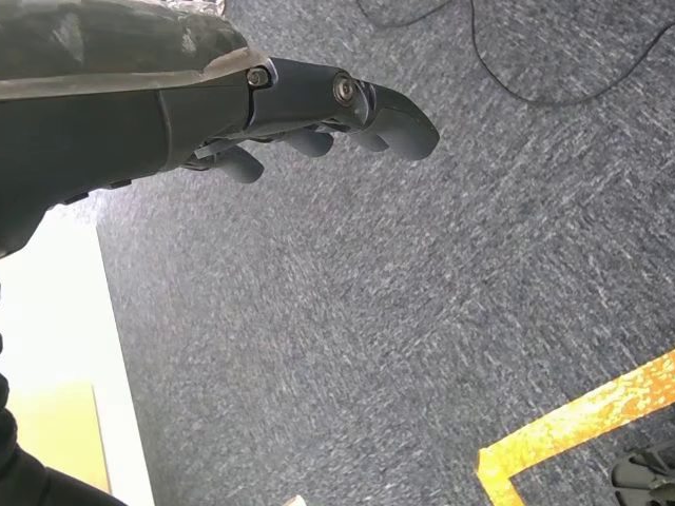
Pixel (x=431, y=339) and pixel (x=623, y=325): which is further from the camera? Between pixel (x=431, y=339) and pixel (x=623, y=325), the object deeper in the scene is pixel (x=431, y=339).
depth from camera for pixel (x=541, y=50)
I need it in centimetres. The distance from the camera to pixel (x=541, y=50) is 51.0 cm.
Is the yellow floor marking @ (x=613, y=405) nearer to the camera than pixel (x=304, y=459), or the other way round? Between pixel (x=304, y=459) and the yellow floor marking @ (x=613, y=405), the one that comes first in depth is the yellow floor marking @ (x=613, y=405).
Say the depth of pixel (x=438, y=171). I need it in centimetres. The camera depth at pixel (x=438, y=171) is 58.3 cm.
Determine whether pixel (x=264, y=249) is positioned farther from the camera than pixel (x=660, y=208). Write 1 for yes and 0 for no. 1
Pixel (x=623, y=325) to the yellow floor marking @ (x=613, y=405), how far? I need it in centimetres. Measured point to point, pixel (x=623, y=325) and the yellow floor marking @ (x=613, y=405) are 7.6 cm apart.
